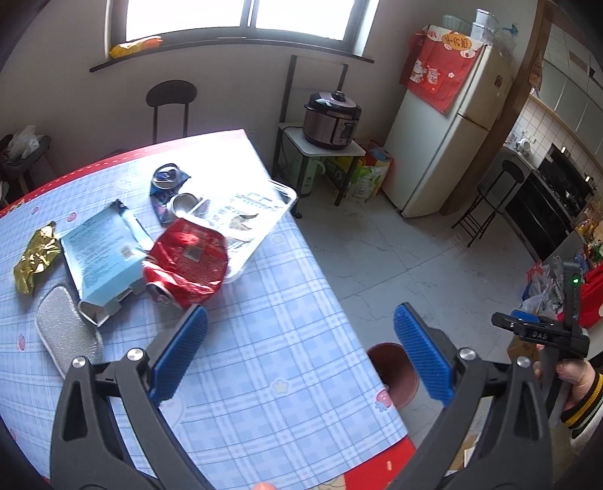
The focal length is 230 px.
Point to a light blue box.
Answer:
[102, 256]

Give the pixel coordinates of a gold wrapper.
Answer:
(36,256)

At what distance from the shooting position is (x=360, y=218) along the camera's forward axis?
148.4 cm

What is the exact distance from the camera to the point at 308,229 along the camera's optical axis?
4.382ft

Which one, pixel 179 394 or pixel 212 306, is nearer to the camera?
pixel 179 394

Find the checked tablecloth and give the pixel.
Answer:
(264, 377)

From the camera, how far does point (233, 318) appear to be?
0.782 feet

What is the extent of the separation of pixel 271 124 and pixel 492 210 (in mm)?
2630

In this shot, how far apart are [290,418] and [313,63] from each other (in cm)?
143.9

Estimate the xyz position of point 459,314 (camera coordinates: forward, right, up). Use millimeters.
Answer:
(1147, 983, -452)

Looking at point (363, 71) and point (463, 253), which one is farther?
point (463, 253)

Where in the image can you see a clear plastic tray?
(251, 215)

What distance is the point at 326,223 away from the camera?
139.2 centimetres

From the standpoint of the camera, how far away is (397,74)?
1203 mm

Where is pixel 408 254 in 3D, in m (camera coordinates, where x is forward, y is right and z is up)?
(1.366, 0.678, -0.083)

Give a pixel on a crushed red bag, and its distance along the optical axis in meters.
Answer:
(187,262), 0.233 meters

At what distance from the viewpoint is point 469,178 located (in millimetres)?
1433

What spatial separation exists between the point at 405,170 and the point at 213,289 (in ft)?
5.053

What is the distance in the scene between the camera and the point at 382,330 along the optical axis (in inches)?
40.16

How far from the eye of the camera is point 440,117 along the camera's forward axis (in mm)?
1046

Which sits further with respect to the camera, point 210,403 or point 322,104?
point 322,104

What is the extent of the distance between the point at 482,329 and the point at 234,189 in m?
1.632
